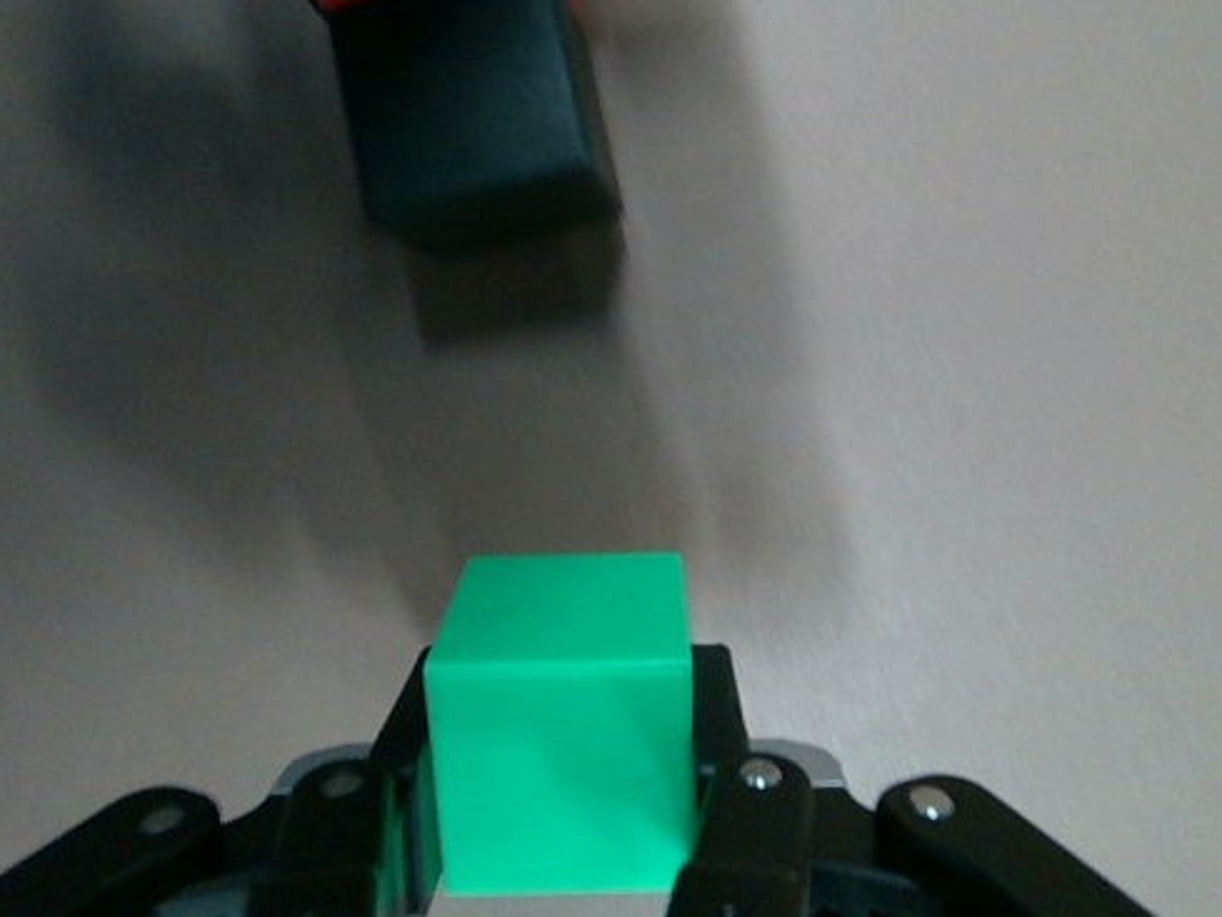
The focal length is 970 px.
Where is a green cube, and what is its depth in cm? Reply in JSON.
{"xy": [563, 658], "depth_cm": 11.8}
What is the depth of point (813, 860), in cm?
10.4
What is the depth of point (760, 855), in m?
0.095
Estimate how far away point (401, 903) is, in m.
0.113
